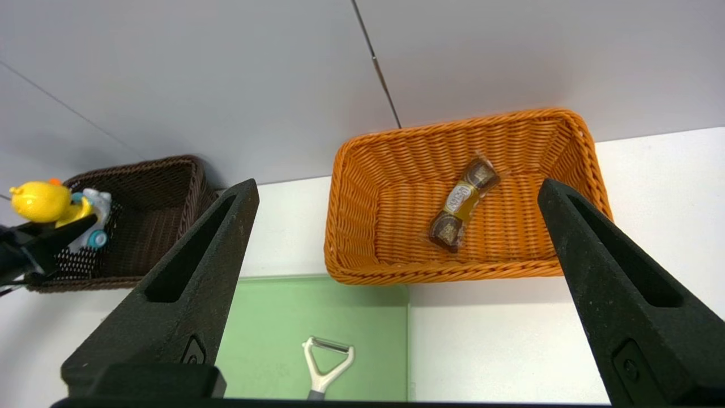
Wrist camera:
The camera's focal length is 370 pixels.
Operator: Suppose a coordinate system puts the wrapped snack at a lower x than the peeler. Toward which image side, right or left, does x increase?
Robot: left
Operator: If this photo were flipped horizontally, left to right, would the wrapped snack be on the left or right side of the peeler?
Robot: left
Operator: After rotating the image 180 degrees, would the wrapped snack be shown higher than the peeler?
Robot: no
